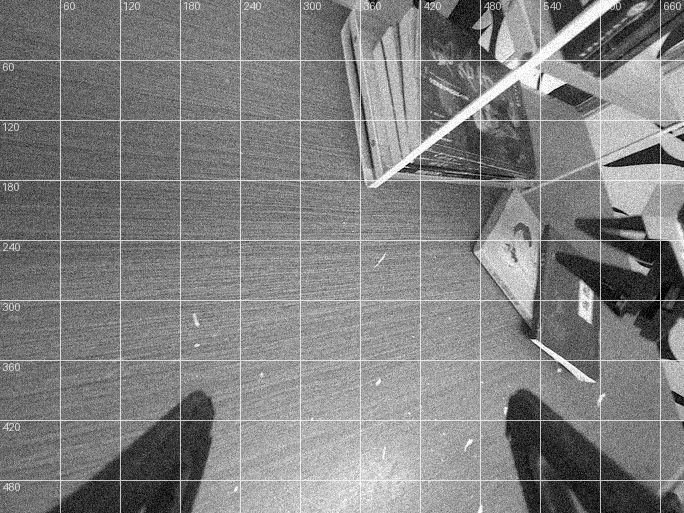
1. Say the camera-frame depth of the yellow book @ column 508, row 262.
0.44 m.
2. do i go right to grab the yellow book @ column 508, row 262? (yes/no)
Yes.
